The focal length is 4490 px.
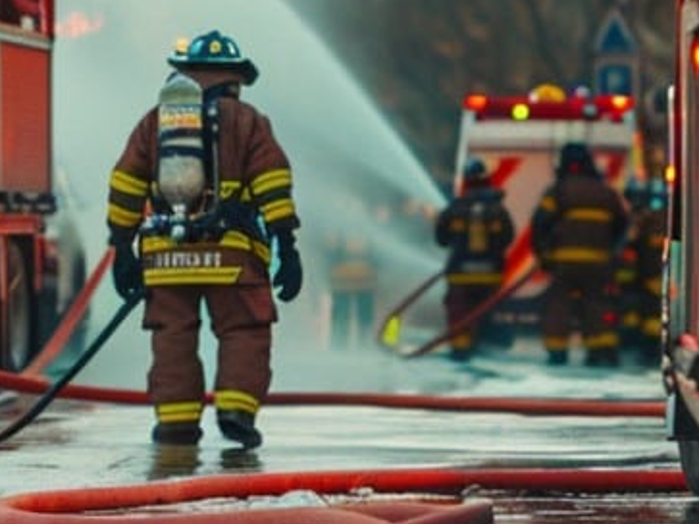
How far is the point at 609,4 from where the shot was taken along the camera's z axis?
68512 millimetres

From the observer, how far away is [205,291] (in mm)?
17426

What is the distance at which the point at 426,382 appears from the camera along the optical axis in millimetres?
26663

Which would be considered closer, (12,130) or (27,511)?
(27,511)

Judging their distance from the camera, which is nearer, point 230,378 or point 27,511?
point 27,511

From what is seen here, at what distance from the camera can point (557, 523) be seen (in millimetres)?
13420

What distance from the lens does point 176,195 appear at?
1712 cm

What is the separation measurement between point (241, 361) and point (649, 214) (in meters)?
17.3

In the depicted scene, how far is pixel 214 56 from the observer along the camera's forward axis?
56.9 feet

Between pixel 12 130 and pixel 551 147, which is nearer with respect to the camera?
pixel 12 130

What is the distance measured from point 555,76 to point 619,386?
42.7m

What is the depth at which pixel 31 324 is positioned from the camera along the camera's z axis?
26.3 meters

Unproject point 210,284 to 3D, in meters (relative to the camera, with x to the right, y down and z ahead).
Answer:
(-0.53, 0.09, 17.27)

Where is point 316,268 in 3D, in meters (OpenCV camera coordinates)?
(-0.30, 0.06, 41.17)

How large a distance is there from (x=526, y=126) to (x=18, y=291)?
43.1 ft

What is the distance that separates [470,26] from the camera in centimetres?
7638

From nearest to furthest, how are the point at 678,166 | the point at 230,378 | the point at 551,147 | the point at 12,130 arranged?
the point at 678,166 → the point at 230,378 → the point at 12,130 → the point at 551,147

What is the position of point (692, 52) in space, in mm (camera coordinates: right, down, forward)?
(819, -499, 10714)

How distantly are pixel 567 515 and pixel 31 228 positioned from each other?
13.2 meters

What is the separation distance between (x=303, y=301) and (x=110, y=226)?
80.9 feet

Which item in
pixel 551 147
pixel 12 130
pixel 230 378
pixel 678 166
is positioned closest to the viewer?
pixel 678 166

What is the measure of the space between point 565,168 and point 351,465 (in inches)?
571

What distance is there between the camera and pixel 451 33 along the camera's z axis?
2980 inches
